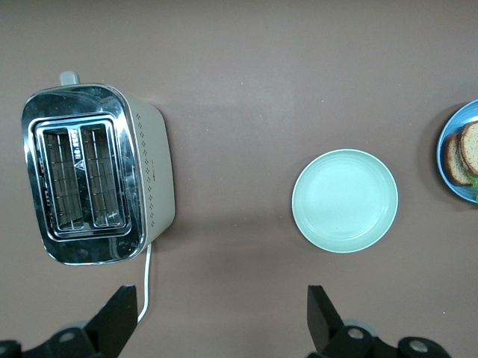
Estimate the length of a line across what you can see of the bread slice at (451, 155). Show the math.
True size ≈ 9.1 cm
Edge pixels: (446, 137), (460, 185)
Size in pixels = √((460 - 446)² + (185 - 137)²) = 50 px
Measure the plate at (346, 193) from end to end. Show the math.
True size ≈ 19.8 cm
Edge pixels: (292, 201), (397, 201)
Size in pixels = 397 - 292 = 105 px
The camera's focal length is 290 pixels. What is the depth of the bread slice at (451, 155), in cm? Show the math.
Distance from the camera = focal length · true size / size in pixels = 290 · 9.1 / 50 = 52.8 cm
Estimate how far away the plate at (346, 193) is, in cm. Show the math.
Distance from the camera = focal length · true size / size in pixels = 290 · 19.8 / 105 = 54.7 cm
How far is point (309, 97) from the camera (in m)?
0.546
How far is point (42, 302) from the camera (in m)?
0.605
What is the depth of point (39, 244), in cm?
59.1
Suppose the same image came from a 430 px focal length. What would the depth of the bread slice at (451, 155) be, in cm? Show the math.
Distance from the camera = focal length · true size / size in pixels = 430 · 9.1 / 50 = 78.3 cm
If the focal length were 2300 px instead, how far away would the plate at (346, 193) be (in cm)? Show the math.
Distance from the camera = focal length · true size / size in pixels = 2300 · 19.8 / 105 = 433.7 cm
